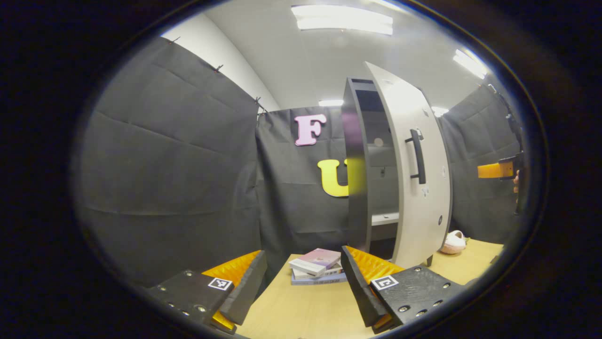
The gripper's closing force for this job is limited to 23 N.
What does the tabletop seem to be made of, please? It seems to be made of light-coloured wood.
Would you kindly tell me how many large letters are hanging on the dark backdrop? Two letters
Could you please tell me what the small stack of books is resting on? The stack of books is resting on the light wooden tabletop.
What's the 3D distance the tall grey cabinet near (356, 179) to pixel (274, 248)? 80.5 centimeters.
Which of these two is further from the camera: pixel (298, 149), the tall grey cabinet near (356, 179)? Pixel (298, 149).
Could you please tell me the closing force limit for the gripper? 23 N
